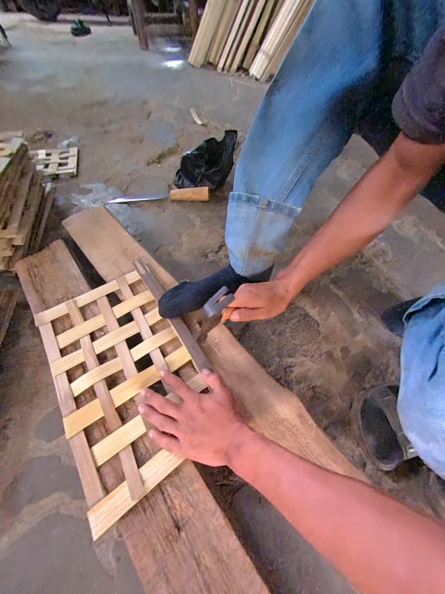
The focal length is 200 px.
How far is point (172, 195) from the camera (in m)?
0.654
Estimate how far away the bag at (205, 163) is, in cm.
69.0
